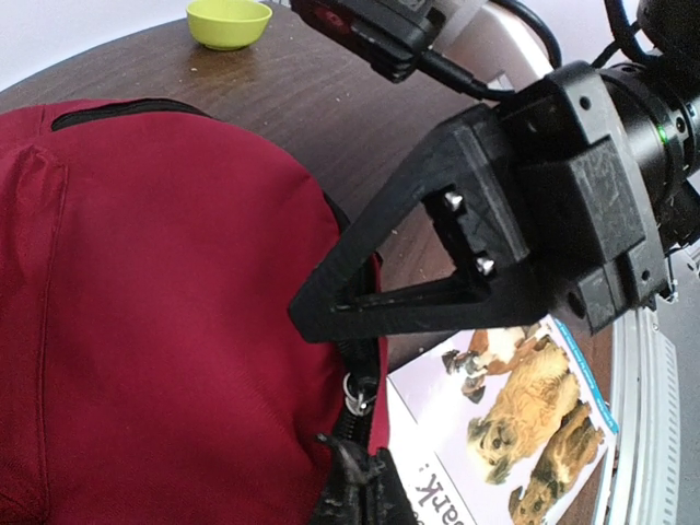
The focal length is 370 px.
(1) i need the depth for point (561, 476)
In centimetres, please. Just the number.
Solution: 20.4
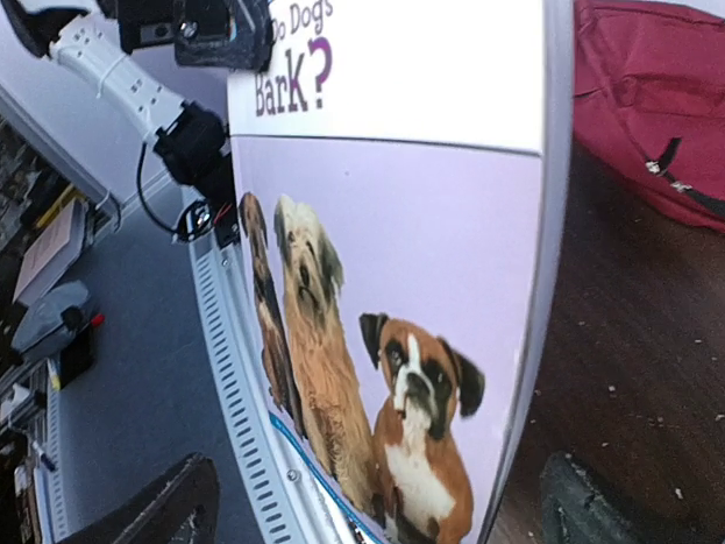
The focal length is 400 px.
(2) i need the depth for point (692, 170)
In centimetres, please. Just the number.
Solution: 24.9
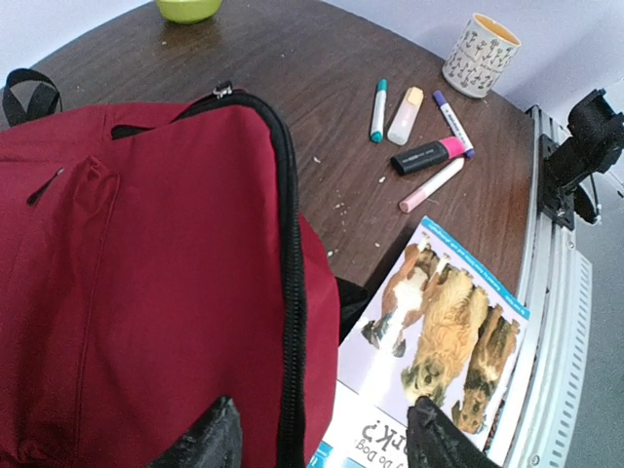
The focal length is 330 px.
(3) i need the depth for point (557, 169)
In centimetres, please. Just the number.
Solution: 38.5
